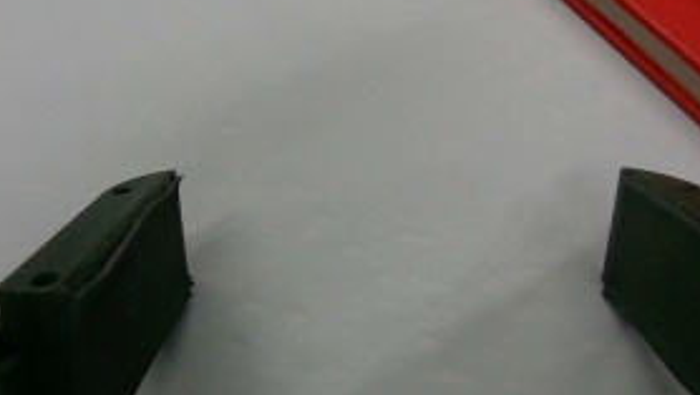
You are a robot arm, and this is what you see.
**What depth would a depth sensor at the camera report for the red book near (698, 21)? Roughly is fine. Don't use digits.**
Twelve centimetres

**whats closer to the camera pixel (688, 350) or pixel (250, 142)**
Pixel (688, 350)

**Find the real distance, not the image one, between pixel (688, 350) and the red book near (698, 21). Roughly is fine. Don't use digits.**
Eight centimetres

**Find the distance between pixel (250, 142) and pixel (585, 101). Roughly is fine. Don't use digits.**
Eight centimetres

**From the camera, how far is pixel (585, 101)? Roughly is fine. Don't use digits.**
Twelve centimetres

**how far between pixel (258, 56) and pixel (59, 74)
Roughly is fine. Don't use digits.**
Five centimetres

**What distance separates pixel (258, 56) from the camera? Roughly is fine. Don't use digits.**
Thirteen centimetres

**So how far away from us is pixel (59, 74) in this picture? Roughly is fine. Don't use digits.**
Thirteen centimetres

